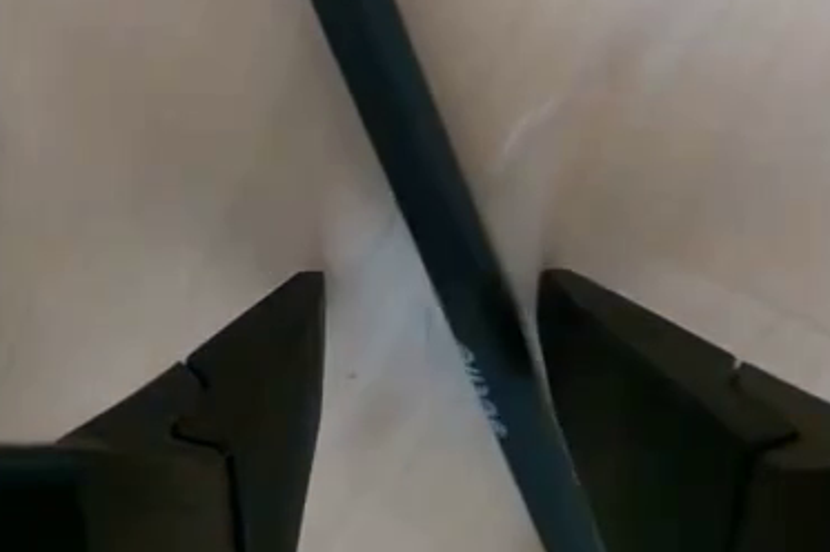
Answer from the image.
<question>How far sideways, vertically and forward or back is the black pen at (415, 196) from the tool tip (mm)?</question>
<answer>left by 3, up by 18 and back by 2</answer>
